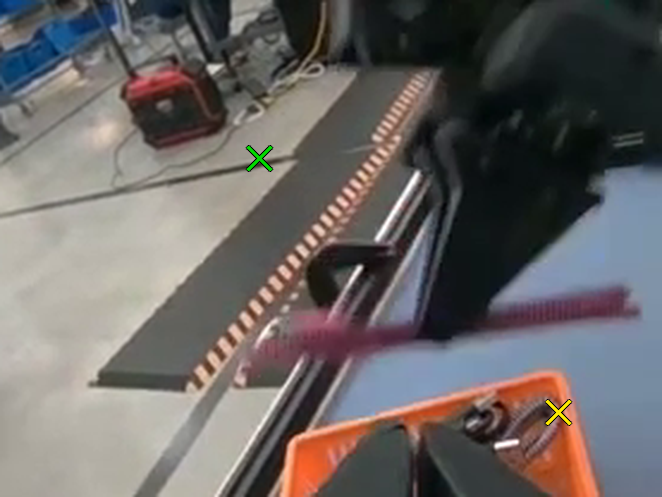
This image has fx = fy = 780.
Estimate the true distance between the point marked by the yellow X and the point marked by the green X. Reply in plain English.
I get 3.44 m.

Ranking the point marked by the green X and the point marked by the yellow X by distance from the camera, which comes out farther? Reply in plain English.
It would be the point marked by the green X.

